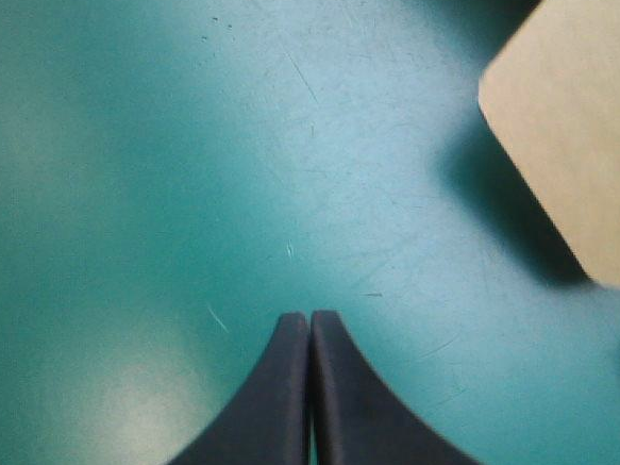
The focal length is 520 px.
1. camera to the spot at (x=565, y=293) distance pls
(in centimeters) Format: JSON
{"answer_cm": 28.1}
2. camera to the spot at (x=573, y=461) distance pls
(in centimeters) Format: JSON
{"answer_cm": 26.9}
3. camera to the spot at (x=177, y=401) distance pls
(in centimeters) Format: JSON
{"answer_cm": 28.7}
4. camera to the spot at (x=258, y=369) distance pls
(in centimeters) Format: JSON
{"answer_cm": 9.2}
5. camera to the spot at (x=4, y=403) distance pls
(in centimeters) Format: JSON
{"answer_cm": 29.5}
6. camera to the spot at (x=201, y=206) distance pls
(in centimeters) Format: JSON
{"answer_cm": 30.2}
